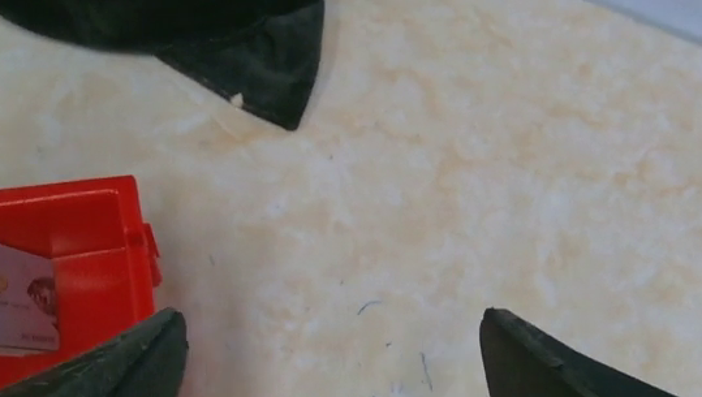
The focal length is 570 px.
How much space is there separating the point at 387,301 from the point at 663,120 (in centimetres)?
30.8

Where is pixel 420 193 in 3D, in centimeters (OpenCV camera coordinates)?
(4.9, -0.3, 40.5)

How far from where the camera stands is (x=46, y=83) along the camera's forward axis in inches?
14.74

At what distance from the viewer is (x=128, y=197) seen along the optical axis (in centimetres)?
27.5

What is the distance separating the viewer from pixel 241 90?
0.40 metres

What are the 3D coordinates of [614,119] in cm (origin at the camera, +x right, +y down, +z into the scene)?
(22.1, -6.6, 47.8)

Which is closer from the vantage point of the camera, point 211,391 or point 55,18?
point 211,391

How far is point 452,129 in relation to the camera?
43.4cm

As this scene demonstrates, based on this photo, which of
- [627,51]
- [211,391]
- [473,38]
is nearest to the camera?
[211,391]

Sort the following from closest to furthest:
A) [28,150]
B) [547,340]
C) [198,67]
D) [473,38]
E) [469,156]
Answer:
[547,340] → [28,150] → [198,67] → [469,156] → [473,38]

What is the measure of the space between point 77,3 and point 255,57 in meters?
0.12

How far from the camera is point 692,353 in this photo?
1.318 ft

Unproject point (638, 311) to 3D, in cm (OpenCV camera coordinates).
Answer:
(21.1, 8.3, 40.7)

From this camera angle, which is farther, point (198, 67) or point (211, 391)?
point (198, 67)

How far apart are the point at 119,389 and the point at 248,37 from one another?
34.2 centimetres

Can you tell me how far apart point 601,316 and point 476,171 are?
0.14m

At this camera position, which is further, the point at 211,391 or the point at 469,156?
the point at 469,156

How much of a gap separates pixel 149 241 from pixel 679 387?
0.37 meters

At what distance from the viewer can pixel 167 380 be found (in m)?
0.13

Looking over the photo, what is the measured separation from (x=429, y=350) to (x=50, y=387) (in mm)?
295

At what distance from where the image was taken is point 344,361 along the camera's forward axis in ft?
1.12

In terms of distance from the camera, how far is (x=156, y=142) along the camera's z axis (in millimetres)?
375

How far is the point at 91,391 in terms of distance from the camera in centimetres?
9.2
